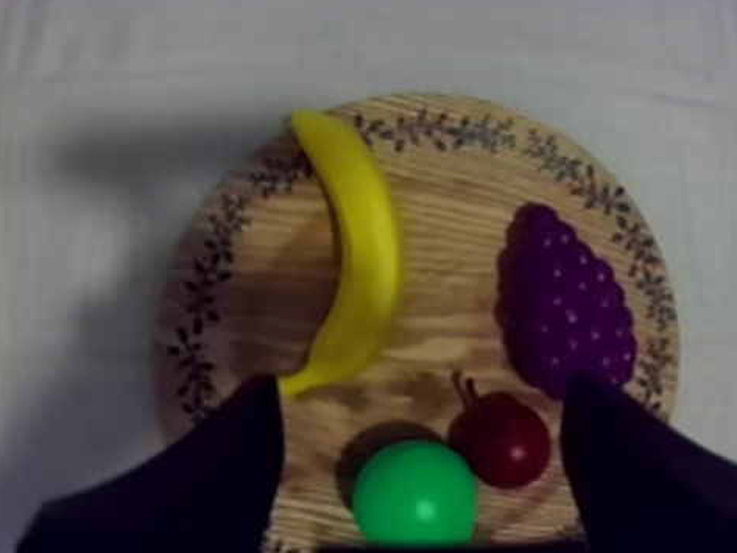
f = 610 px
What is the distance between the camera and the round wooden board near <447, 248> (cm)? Number only.
35.7

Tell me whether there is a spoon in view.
No, there isn't.

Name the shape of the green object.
Round, like a ball.

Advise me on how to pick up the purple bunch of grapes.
Grip it gently across its narrower width, with the jaws on either side of its bumpy body.

